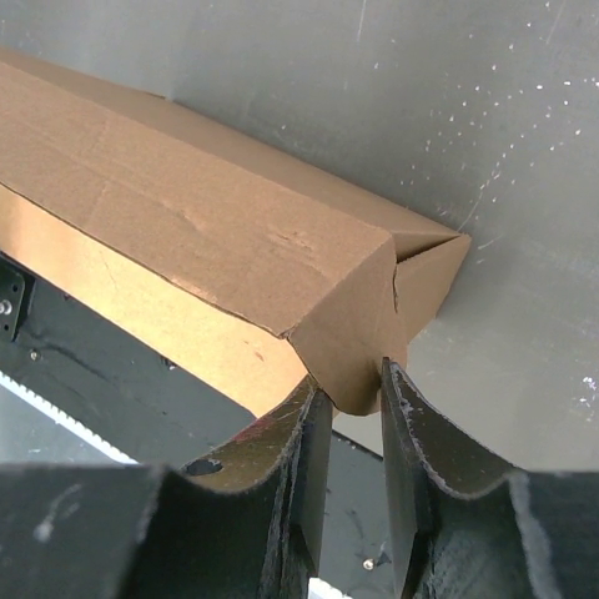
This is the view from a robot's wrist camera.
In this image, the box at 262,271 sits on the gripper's left.
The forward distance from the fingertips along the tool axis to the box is 1.7 centimeters.
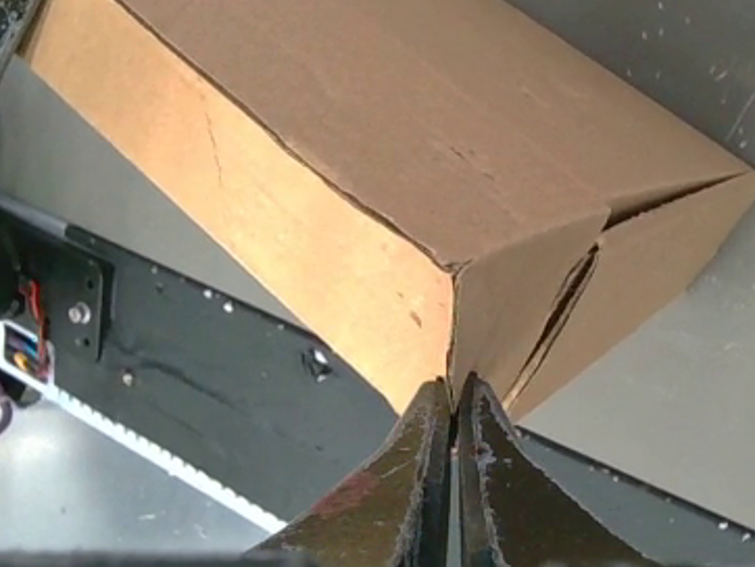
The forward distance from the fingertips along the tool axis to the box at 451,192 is 4.0 centimeters.
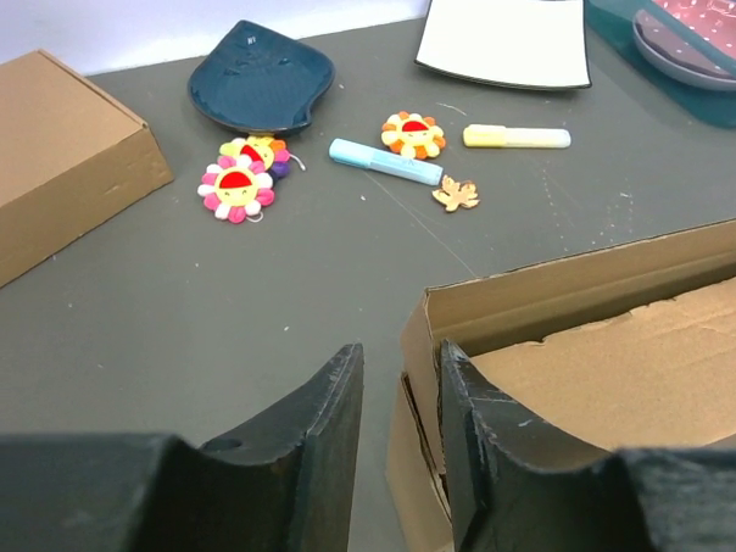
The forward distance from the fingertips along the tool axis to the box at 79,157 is 26.3 centimeters.
